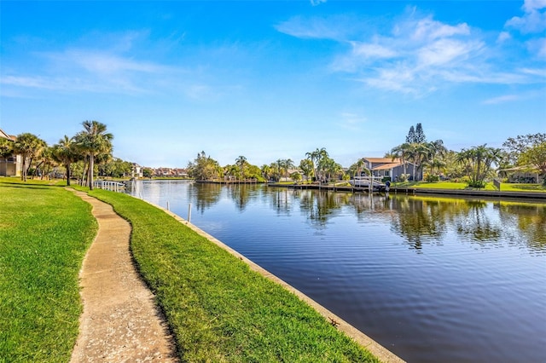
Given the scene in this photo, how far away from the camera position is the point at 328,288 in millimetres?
8672

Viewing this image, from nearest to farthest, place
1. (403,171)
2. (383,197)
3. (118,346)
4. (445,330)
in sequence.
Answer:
(118,346), (445,330), (383,197), (403,171)

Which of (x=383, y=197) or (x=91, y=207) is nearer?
(x=91, y=207)

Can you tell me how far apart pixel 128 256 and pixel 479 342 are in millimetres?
8407

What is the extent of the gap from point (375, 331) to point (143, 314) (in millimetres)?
4447

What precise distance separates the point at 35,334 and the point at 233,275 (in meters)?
3.72

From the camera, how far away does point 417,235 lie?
16.9 meters

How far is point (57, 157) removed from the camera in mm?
48062

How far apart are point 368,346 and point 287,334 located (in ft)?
3.85

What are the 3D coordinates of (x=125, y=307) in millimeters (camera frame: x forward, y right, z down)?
(5449, -2543, 2174)

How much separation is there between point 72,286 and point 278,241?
9887 mm

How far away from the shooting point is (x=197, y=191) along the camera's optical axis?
6309 centimetres

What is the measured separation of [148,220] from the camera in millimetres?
15328

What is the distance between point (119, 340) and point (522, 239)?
61.0ft

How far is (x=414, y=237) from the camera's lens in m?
16.4

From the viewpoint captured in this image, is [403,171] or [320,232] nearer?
[320,232]

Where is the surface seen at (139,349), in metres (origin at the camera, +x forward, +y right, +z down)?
(4.15, -1.76, 2.22)

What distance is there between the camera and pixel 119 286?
6.45 metres

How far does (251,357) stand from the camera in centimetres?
392

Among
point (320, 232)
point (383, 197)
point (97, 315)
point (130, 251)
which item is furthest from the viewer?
point (383, 197)

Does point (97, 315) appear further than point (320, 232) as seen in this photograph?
No

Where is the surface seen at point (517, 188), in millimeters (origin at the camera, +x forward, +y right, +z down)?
(47906, 37129, 1102)

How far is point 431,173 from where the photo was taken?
74.7 meters
